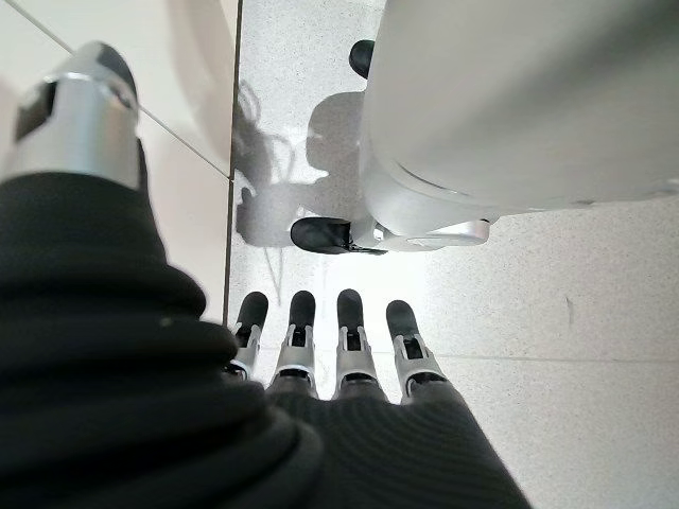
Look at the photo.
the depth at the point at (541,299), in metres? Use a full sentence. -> The camera sees the point at (541,299) at a depth of 0.620 metres.
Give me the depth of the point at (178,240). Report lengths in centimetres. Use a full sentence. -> Measured from the camera, the point at (178,240) is 37.4 centimetres away.
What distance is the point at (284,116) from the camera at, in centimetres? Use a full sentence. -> From where the picture was taken, the point at (284,116) is about 62.5 centimetres away.
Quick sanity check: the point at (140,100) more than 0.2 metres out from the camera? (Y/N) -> Y
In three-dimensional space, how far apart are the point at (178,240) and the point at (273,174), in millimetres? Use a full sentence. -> The segment joining the point at (178,240) and the point at (273,174) has a length of 278 millimetres.
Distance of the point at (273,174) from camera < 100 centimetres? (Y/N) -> Y
